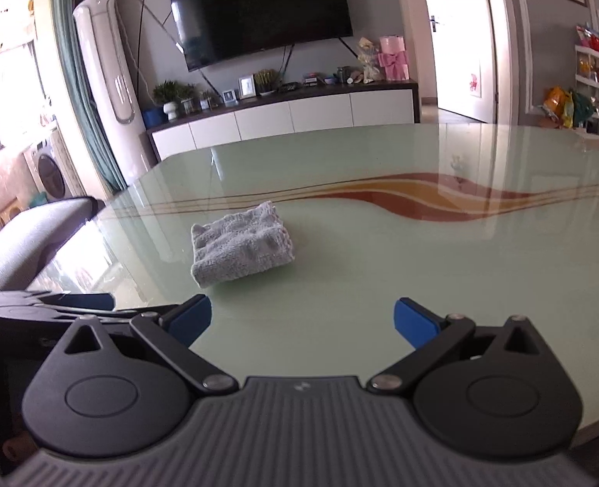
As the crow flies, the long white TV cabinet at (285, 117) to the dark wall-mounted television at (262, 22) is 2.5 feet.
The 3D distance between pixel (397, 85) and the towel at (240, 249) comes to 5.4 feet.
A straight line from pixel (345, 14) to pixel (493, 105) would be 4.8 feet long.
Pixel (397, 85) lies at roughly 4.8 feet from the camera.
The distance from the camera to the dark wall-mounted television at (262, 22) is 5.0 feet.
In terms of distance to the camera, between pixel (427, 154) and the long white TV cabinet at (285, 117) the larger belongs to the long white TV cabinet at (285, 117).
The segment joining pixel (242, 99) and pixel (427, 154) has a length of 6.3 feet.
